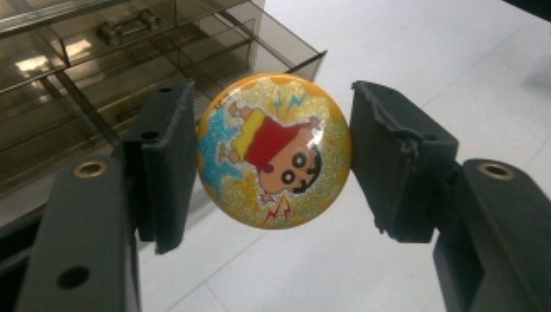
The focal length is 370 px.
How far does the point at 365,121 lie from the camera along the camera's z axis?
0.325 feet

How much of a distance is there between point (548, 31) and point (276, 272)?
1.612 ft

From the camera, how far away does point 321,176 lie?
0.318 ft

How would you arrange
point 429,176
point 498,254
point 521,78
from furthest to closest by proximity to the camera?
point 521,78 → point 429,176 → point 498,254

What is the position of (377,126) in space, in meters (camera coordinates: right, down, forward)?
(0.025, -0.007, 0.093)

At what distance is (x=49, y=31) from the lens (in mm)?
166

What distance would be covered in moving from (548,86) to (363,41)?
0.197 meters

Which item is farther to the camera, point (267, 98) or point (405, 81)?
point (405, 81)

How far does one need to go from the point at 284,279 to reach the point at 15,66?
0.179m

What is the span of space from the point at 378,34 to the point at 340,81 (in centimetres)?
10.6

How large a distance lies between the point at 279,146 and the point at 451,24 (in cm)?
44.0

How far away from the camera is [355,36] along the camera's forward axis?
1.292ft

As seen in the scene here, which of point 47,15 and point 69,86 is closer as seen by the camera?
point 47,15

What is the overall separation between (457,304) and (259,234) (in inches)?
6.35

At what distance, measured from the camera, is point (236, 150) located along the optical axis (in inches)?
3.70

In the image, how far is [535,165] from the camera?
31.4 cm

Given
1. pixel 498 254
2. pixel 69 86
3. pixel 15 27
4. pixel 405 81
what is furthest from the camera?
pixel 405 81

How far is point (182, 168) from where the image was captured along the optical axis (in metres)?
0.088

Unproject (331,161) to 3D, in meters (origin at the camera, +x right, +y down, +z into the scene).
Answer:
(0.015, 0.002, 0.098)

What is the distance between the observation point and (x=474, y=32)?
17.54 inches

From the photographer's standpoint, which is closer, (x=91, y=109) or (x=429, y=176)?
(x=429, y=176)

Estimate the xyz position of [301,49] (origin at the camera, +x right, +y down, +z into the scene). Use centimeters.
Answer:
(1.8, -7.7, 26.2)

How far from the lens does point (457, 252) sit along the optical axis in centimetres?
7.8
